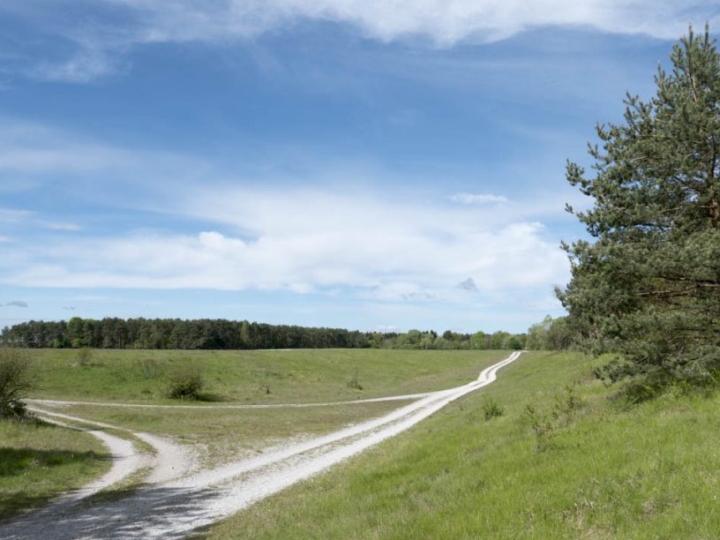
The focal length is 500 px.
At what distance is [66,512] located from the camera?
534 inches

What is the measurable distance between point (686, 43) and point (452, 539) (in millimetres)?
14935

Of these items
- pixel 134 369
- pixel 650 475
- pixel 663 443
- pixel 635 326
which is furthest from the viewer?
pixel 134 369

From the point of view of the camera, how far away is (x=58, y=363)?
60330 mm

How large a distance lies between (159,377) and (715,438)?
2203 inches

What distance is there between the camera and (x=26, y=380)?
29.3 m

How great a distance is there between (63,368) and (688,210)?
62.0 metres

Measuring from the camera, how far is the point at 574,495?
26.3 feet

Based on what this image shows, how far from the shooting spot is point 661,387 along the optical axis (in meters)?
13.7

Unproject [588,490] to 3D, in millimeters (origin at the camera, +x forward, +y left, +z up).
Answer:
(7985, -3708, -3575)

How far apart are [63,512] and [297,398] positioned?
119ft

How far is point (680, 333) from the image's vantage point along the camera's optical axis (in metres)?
13.6

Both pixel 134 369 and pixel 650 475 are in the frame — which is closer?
pixel 650 475

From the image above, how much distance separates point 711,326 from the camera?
13.5m

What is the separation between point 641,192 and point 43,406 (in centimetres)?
4315

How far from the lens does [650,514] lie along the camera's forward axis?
21.9ft

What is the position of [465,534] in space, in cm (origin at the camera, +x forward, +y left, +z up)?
(790, -168, -419)

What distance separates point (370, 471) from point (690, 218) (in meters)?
11.9

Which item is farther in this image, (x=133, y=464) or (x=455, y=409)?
(x=455, y=409)

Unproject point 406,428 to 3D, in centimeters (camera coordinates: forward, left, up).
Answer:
(2701, -253, -856)

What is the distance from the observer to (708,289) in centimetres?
1355

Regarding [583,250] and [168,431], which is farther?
[168,431]

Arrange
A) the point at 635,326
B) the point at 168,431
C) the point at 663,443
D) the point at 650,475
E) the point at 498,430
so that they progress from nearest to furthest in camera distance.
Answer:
1. the point at 650,475
2. the point at 663,443
3. the point at 635,326
4. the point at 498,430
5. the point at 168,431
